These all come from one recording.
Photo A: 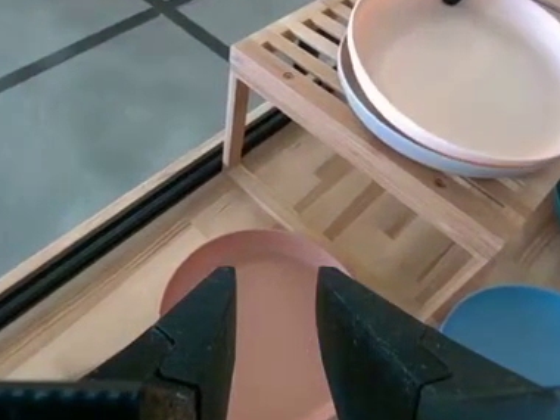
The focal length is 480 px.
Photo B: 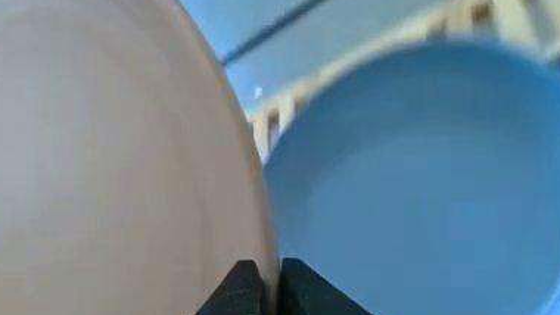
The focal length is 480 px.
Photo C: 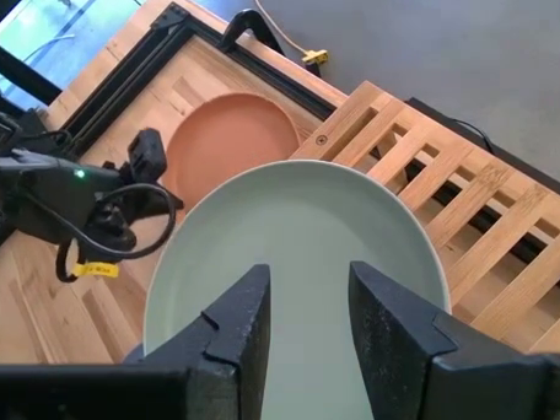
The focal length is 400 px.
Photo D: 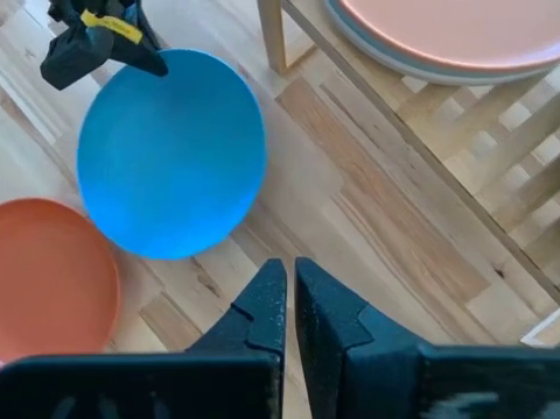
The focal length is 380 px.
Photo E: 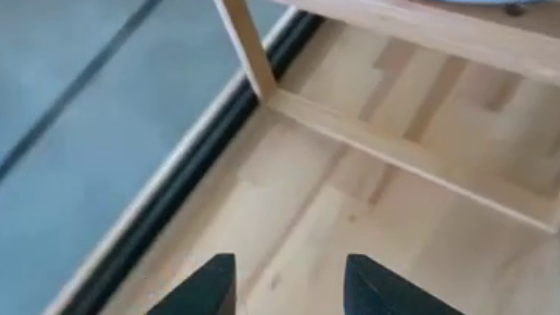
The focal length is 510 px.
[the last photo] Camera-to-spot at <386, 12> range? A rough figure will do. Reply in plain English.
I'd say 27 cm.
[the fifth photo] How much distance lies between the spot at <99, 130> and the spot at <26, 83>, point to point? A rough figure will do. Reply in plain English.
~50 cm
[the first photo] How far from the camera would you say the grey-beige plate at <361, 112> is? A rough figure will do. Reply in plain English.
34 cm from the camera.
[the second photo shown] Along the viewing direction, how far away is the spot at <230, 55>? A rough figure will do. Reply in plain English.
Looks like 231 cm.
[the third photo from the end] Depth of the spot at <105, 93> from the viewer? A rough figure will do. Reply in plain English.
69 cm.
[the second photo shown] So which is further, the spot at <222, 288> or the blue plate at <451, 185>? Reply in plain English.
The blue plate at <451, 185> is further.
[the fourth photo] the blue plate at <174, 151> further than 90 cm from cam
No.
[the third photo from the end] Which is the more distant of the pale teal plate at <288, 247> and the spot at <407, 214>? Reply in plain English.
That's the pale teal plate at <288, 247>.
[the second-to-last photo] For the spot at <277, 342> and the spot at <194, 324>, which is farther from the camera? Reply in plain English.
Farther: the spot at <194, 324>
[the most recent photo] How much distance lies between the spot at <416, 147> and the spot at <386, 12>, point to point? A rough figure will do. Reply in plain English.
They're about 15 cm apart.
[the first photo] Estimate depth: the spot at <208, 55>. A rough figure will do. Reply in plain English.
199 cm.
